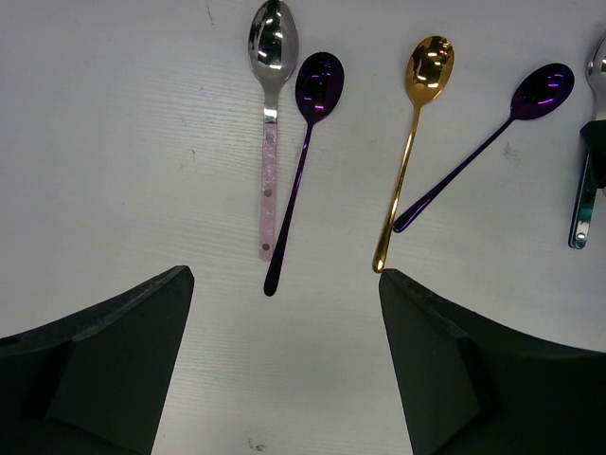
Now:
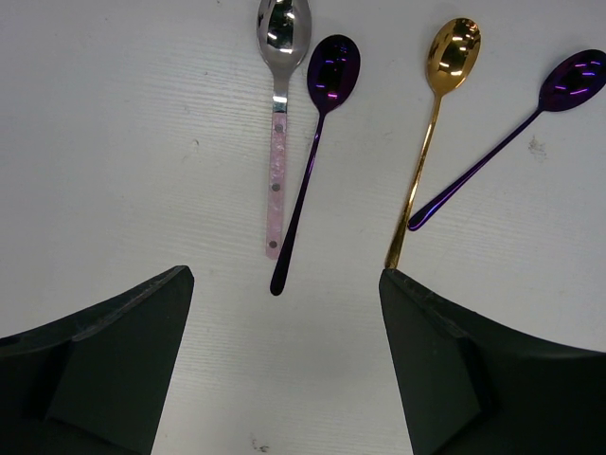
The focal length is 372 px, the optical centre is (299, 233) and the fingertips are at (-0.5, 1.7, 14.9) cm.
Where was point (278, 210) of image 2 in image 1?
[270, 215]
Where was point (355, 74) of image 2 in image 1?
[340, 87]
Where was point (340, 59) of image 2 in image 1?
[325, 73]
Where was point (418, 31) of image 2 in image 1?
[396, 48]
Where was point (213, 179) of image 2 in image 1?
[208, 186]
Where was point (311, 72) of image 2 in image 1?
[298, 86]
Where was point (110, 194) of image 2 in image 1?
[110, 202]
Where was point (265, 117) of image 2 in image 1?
[257, 128]
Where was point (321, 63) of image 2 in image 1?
[308, 77]
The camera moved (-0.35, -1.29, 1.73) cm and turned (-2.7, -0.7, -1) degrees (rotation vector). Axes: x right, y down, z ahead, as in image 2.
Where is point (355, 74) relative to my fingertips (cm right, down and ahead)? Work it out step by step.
In image 1: (340, 87)
Lens distortion: small
Corrected for the turn = (340, 87) rotated by (2.7, 0.7, 1) degrees = (348, 67)
Parallax in x = 348 - 355 = -7 px, too small to triangulate
Estimated depth ~ 28.1 cm
Right of the camera = (x - centre x) * depth / focal length = (355 - 299) * 28.1 / 372 = 4.2 cm
Down from the camera = (y - centre y) * depth / focal length = (74 - 233) * 28.1 / 372 = -12.0 cm
From the fingertips = (right, down, depth) - fingertips = (4.2, -12.0, 28.1) - (-0.5, 1.7, 14.9) = (4.7, -13.7, 13.2) cm
Between the fingers? no
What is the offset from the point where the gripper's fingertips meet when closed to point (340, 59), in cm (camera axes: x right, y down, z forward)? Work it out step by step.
In image 1: (325, 73)
Lens distortion: small
Corrected for the turn = (325, 73) rotated by (2.7, 0.7, 1) degrees = (333, 52)
Parallax in x = 333 - 340 = -7 px, too small to triangulate
Estimated depth ~ 27.2 cm
Right of the camera = (x - centre x) * depth / focal length = (340 - 299) * 27.2 / 372 = 3.0 cm
Down from the camera = (y - centre y) * depth / focal length = (59 - 233) * 27.2 / 372 = -12.7 cm
From the fingertips = (right, down, depth) - fingertips = (3.0, -12.7, 27.2) - (-0.5, 1.7, 14.9) = (3.5, -14.4, 12.3) cm
Between the fingers? no
